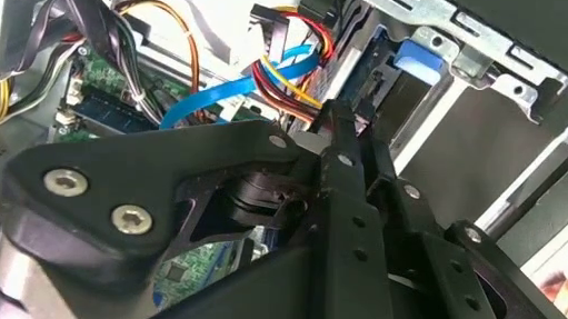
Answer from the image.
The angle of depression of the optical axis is 60°.
